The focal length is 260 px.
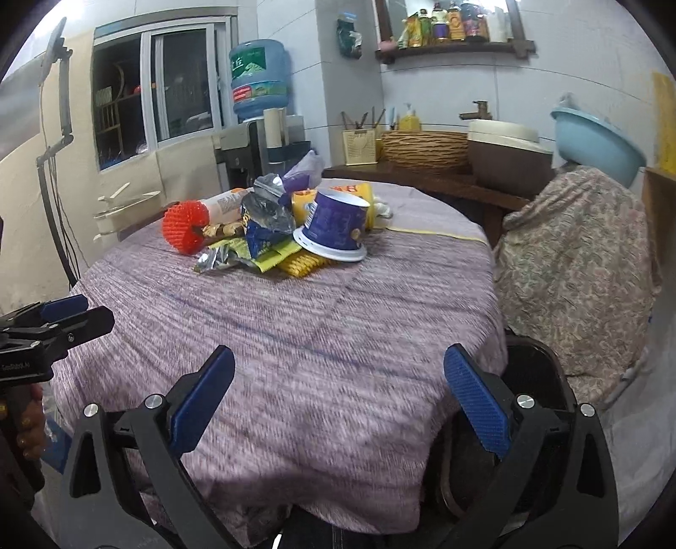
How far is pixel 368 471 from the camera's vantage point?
4.92 inches

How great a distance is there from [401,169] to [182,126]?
42.68 inches

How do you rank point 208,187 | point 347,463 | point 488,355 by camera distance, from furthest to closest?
point 208,187 → point 488,355 → point 347,463

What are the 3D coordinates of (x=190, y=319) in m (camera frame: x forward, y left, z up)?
(0.231, 0.151, -0.047)

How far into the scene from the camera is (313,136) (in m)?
1.040

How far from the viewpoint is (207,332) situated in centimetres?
21.5

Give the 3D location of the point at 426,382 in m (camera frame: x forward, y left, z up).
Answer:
(0.157, -0.059, -0.074)

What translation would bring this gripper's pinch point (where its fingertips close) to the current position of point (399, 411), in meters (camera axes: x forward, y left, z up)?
(0.013, -0.037, -0.049)

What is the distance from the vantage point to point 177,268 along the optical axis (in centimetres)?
33.1

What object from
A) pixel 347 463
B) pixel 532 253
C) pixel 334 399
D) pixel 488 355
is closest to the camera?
pixel 347 463

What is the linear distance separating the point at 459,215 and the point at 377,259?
0.715 feet

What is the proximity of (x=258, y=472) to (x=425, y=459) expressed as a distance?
11.2 cm

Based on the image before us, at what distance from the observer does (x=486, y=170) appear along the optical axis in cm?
56.3

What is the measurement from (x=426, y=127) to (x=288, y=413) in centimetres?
126.0

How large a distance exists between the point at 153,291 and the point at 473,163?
762 millimetres

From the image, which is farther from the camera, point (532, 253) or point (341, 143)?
point (341, 143)

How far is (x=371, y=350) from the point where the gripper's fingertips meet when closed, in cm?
6.7

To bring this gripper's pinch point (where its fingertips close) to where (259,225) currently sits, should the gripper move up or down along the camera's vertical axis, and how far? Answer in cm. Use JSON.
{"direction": "up", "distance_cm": 8.7}

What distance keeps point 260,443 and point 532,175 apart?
2.361ft

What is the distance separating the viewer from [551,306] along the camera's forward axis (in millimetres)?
535

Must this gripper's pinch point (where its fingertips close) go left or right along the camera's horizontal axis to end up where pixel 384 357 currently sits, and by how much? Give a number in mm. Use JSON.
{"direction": "right", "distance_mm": 32}

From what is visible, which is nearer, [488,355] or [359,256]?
[488,355]

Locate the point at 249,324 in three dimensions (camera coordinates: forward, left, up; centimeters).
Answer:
(22.2, 8.0, -4.7)

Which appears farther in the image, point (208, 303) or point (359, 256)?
point (359, 256)

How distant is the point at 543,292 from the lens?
540 millimetres

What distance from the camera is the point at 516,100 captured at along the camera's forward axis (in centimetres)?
67.7

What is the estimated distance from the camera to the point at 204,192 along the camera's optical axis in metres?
1.141
